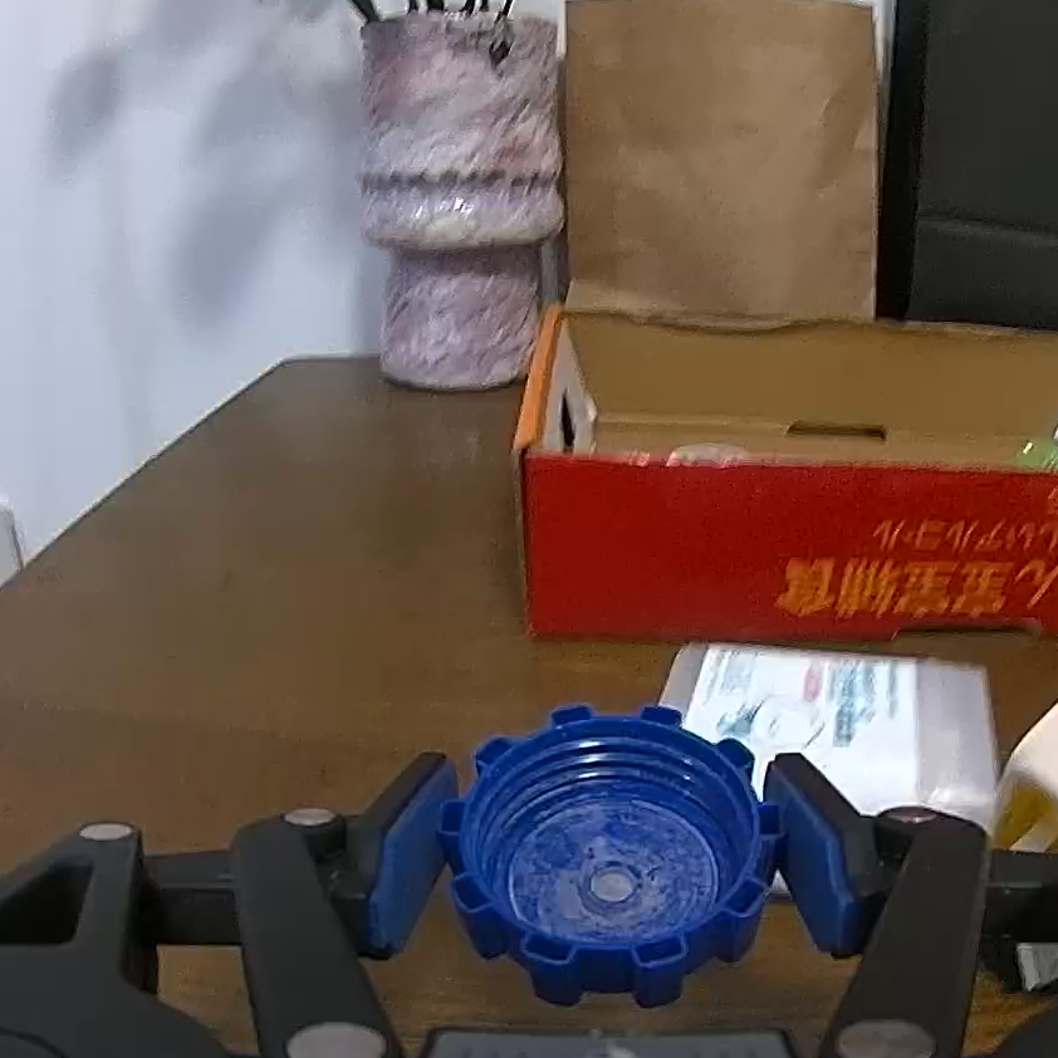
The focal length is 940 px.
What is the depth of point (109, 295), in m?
0.699
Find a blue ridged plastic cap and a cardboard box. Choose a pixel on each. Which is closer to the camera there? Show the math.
Blue ridged plastic cap: pixel (608, 847), depth ≈ 14.3 cm
Cardboard box: pixel (790, 479), depth ≈ 29.9 cm
Comparison: 14.3 < 29.9
Closer to the camera: blue ridged plastic cap
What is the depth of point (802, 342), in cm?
51.1
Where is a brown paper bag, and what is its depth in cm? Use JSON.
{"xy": [720, 121], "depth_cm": 55.8}
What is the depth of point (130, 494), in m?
0.441
